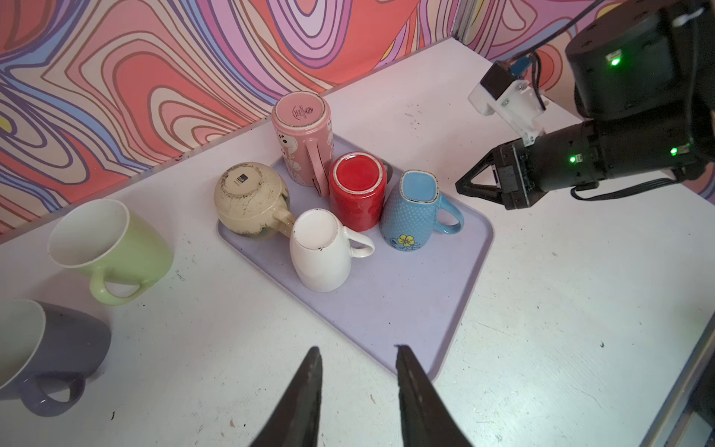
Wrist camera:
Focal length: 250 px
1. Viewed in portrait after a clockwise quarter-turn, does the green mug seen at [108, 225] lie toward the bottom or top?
Top
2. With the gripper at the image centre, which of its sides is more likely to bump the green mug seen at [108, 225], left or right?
Left
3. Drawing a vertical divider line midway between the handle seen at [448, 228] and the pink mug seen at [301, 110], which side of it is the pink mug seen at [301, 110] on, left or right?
Left
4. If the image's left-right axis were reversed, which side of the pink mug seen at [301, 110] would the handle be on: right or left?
Left
